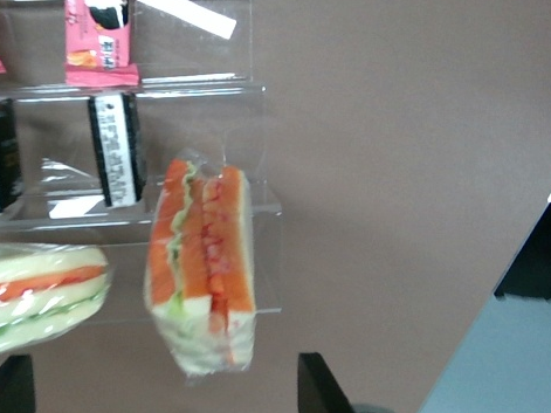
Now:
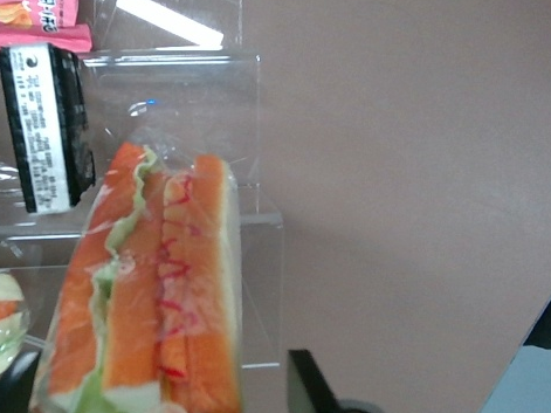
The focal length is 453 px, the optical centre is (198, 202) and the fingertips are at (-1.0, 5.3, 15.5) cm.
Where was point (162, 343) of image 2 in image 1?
[210, 279]
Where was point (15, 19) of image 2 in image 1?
[84, 62]
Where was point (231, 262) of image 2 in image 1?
[246, 236]
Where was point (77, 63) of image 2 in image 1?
[135, 100]
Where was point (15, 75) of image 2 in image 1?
[99, 115]
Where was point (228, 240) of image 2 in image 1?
[244, 223]
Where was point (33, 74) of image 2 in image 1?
[111, 113]
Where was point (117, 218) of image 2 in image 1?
[176, 210]
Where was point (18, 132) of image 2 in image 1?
[99, 152]
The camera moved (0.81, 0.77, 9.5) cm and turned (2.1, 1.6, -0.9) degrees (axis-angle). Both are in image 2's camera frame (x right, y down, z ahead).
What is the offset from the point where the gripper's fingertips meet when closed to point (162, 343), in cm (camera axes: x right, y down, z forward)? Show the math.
In image 1: (210, 279)
Lens distortion: small
Without the rotation = (210, 279) rotated by (-2.1, -1.6, 0.9) degrees = (196, 296)
Shift in y = 296 - 343 = -47 px
Pixels from centre = 296 - 202 = 94 px
Depth = (focal length * move down - pixels from centre * move ahead) / shift = (453 * 0.77 - 94 * 9.5) / (-47) = (348.81 - 893) / (-47) = -544.19 / (-47) = 11.6 cm
Right of the camera = (x - centre x) * depth / focal length = (162 - 198) * 11.6 / 453 = -0.9 cm
Down from the camera = (y - centre y) * depth / focal length = (343 - 202) * 11.6 / 453 = 3.6 cm
Offset = (right, down, depth) - fingertips = (-0.9, 3.6, 11.6) - (-1.0, 5.3, 15.5) = (0.1, -1.7, -3.9) cm
Between the fingers? no
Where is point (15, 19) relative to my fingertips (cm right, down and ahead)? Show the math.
In image 1: (84, 62)
Lens distortion: small
Without the rotation = (84, 62) rotated by (-2.1, -1.6, 0.9) degrees = (74, 77)
Shift in x = 74 - 15 = 59 px
Pixels from centre = 74 - 198 = -124 px
Depth = (focal length * move right - pixels from centre * move ahead) / shift = (453 * 0.81 - (-124) * 9.5) / 59 = (366.93 - (-1178)) / 59 = 1544.93 / 59 = 26.2 cm
Right of the camera ~ -10.7 cm
Down from the camera ~ -10.8 cm
Offset = (right, down, depth) - fingertips = (-10.7, -10.8, 26.2) - (-1.0, 5.3, 15.5) = (-9.7, -16.1, 10.7) cm
Between the fingers? no
